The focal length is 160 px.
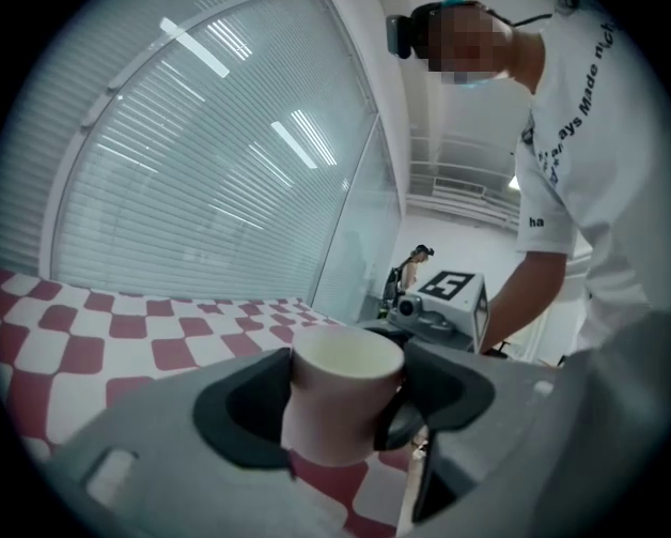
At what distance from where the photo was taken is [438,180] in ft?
7.490

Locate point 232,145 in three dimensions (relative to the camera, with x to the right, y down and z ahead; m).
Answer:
(-0.322, -0.379, 0.381)

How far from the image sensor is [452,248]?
2.674 metres

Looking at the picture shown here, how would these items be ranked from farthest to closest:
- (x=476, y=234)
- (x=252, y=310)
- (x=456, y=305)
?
(x=476, y=234)
(x=252, y=310)
(x=456, y=305)

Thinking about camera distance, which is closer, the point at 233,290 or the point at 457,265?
the point at 233,290

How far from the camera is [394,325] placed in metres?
0.174

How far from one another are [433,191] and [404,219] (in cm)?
79.5

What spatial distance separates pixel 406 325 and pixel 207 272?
0.548 metres

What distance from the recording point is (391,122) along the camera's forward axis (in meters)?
1.283

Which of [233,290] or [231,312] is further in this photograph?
[233,290]

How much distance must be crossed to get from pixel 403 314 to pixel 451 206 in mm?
3294

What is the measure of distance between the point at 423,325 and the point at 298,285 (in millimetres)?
754

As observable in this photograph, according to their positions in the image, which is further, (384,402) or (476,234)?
(476,234)

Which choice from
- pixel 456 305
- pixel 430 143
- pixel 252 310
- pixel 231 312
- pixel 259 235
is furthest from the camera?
pixel 430 143

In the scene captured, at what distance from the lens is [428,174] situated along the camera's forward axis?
2.537 m

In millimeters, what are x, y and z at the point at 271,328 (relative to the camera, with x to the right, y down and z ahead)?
(-176, 166, 417)

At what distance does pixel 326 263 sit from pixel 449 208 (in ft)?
9.261

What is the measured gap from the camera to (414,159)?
2.463 m

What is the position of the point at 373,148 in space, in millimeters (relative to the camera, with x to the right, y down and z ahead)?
(320, -1047, 1181)

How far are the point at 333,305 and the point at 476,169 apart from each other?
2.932 metres

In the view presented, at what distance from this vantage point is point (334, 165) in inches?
32.69

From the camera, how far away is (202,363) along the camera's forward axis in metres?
0.195

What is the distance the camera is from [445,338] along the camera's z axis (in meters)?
0.121
